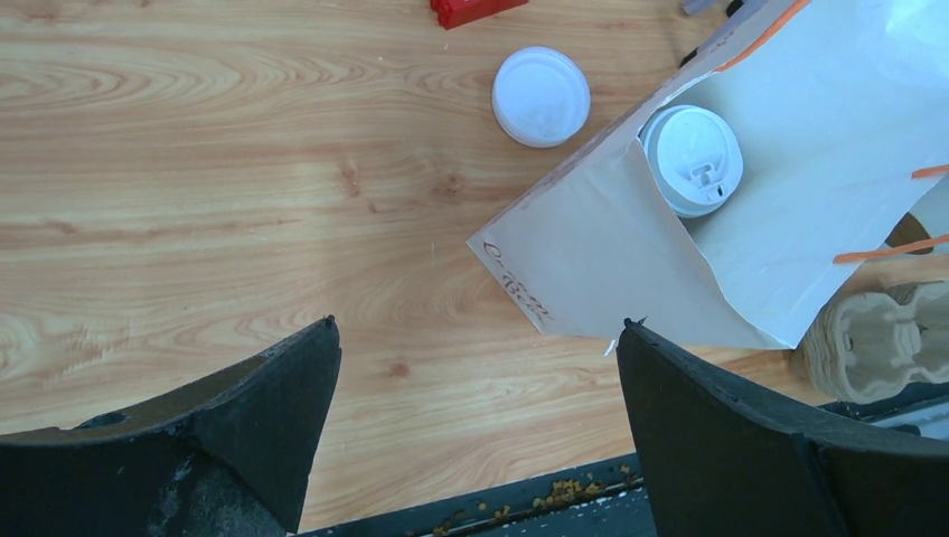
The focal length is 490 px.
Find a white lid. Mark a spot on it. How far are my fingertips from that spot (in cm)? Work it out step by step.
Where the fingertips would meet: at (478, 330), depth: about 14.9 cm
White lid: at (542, 90), depth: about 45.2 cm
Forward = object depth - fingertip depth = 45.2 - 14.9 = 30.3 cm
Right of the fingertips: about 5.6 cm
Down from the fingertips: about -18.9 cm
Total distance = sqrt(forward^2 + right^2 + down^2) = sqrt(30.3^2 + 5.6^2 + (-18.9)^2) = 36.1 cm
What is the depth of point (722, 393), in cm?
9.0
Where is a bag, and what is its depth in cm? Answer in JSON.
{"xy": [821, 81], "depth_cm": 31.4}
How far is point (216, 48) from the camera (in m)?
0.40
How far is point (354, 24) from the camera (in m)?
0.43
